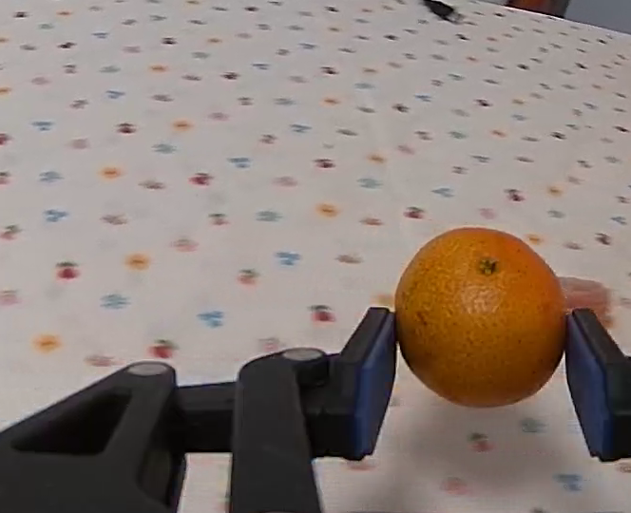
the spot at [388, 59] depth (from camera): 0.398 meters.
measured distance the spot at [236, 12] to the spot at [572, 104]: 0.213 meters.
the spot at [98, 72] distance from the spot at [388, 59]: 0.168 meters.
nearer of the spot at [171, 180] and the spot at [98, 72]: The spot at [171, 180].
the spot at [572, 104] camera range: 0.404 meters.
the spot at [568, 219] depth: 0.311 meters.
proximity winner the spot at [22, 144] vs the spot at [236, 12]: The spot at [22, 144].
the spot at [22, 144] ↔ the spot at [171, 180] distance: 0.067 meters.
